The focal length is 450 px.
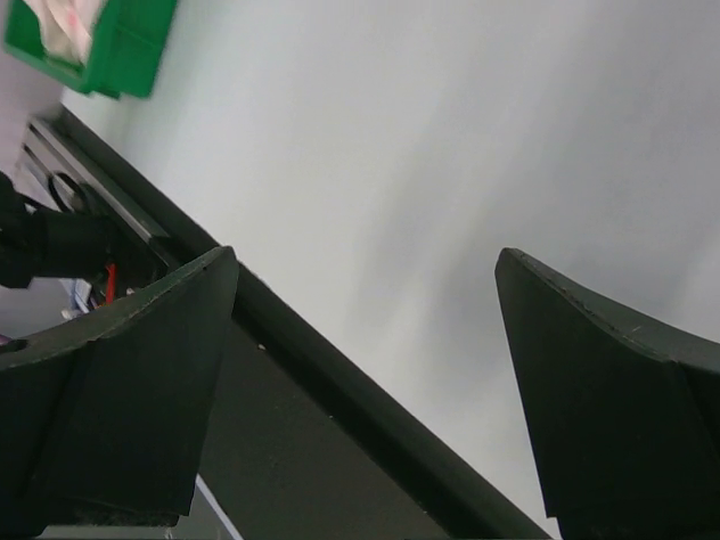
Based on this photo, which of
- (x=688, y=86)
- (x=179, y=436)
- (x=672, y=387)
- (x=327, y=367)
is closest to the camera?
(x=672, y=387)

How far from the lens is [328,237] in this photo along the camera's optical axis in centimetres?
29.3

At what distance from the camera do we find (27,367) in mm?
63

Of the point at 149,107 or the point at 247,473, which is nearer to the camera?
the point at 247,473

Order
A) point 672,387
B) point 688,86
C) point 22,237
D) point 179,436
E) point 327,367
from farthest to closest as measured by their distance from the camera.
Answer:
point 22,237, point 327,367, point 688,86, point 179,436, point 672,387

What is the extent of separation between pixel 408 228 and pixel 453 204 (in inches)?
1.18

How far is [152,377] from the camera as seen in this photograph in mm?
94

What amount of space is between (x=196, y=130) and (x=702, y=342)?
16.62 inches

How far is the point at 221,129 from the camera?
0.389 m

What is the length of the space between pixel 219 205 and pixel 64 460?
0.321 meters

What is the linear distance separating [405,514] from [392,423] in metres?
0.046

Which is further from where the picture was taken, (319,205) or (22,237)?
(22,237)

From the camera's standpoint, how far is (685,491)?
0.211 ft

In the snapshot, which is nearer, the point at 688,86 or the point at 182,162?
the point at 688,86

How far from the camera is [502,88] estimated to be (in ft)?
0.766

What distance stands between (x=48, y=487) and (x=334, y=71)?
30.1 centimetres

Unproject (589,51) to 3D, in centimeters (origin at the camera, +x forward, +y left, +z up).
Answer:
(20.9, -10.9, 10.4)

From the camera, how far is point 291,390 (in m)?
0.294

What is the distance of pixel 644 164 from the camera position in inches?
7.43

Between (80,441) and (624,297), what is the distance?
7.70 inches

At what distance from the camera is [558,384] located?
101 mm

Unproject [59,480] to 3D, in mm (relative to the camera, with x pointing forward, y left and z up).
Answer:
(70, 48, -33)

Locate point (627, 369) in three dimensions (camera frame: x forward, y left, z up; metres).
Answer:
(0.077, -0.047, -0.017)
